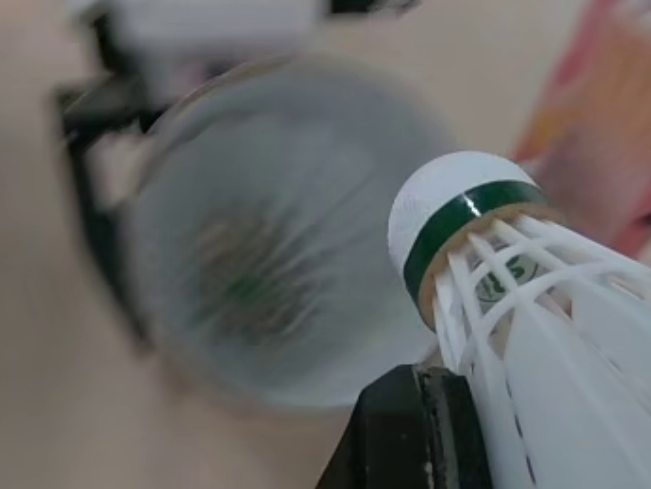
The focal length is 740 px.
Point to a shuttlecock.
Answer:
(627, 370)

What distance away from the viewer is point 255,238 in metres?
0.19

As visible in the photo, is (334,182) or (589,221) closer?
(334,182)

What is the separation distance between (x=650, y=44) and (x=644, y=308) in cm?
21.9

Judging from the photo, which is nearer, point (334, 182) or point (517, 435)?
point (517, 435)

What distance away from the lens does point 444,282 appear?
9.7 centimetres

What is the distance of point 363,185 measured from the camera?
0.19 m

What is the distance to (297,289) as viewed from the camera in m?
0.19

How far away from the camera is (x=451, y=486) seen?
0.06 metres

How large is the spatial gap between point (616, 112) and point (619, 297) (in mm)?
225

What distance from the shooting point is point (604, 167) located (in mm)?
291

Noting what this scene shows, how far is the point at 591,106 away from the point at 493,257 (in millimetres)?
226

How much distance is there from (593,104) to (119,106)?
17.7 centimetres

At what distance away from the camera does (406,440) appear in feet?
0.22

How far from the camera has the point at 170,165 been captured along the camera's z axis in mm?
180

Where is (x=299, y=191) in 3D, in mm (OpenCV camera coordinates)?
(-7, -13, 190)

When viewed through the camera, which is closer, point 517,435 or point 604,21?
point 517,435

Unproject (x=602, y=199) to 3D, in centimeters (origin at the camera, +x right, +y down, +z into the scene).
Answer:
(11.2, -1.8, 29.7)
